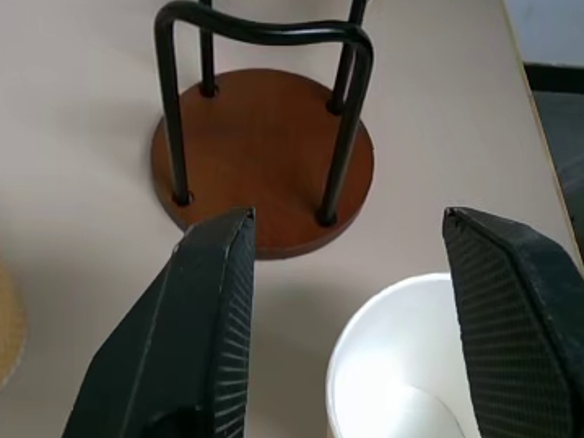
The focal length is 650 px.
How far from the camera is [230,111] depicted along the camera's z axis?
1.032ft

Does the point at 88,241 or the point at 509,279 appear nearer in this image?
the point at 509,279

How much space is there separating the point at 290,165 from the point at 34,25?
167mm

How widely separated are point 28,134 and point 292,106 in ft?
0.427

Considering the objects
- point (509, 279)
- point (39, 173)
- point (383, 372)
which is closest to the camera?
point (509, 279)

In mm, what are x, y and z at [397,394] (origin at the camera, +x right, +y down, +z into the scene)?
(42, 69, 256)

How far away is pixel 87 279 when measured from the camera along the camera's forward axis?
27.6 cm

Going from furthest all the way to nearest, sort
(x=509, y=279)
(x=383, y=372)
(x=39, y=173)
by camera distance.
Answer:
(x=39, y=173), (x=383, y=372), (x=509, y=279)

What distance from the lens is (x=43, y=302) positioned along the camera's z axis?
269mm

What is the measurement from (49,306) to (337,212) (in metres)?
0.131

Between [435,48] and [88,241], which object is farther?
[435,48]

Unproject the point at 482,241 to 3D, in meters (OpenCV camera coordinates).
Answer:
(0.026, 0.003, 0.087)

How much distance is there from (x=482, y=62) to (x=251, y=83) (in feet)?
0.437

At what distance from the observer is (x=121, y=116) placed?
0.317 meters

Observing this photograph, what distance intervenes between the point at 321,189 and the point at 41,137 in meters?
0.139

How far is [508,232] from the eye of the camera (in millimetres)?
85

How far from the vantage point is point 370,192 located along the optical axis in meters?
0.308

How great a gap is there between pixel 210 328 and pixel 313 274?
219 mm

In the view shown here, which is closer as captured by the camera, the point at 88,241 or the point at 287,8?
the point at 88,241

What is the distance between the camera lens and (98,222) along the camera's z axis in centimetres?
28.9

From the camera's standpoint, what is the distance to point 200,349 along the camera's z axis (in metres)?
0.066

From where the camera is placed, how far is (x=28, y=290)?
0.890 feet

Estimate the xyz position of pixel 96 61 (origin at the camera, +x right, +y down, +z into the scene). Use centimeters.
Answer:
(-10.3, -8.4, 33.3)
